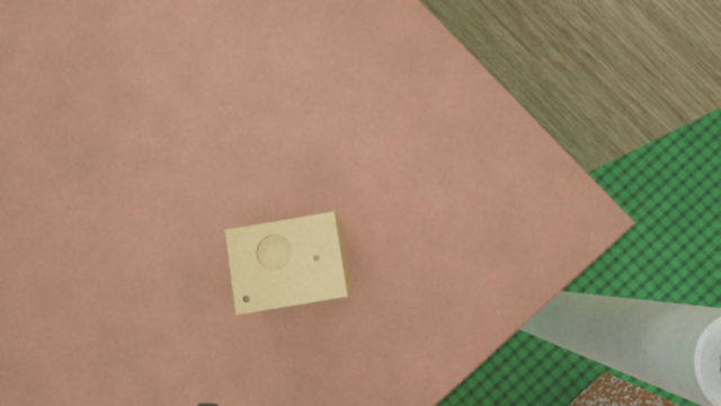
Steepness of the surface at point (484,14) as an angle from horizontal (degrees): 90 degrees
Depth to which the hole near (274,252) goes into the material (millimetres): 4 millimeters
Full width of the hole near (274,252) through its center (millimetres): 28 millimeters
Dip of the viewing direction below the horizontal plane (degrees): 82 degrees
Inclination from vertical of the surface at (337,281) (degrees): 90 degrees
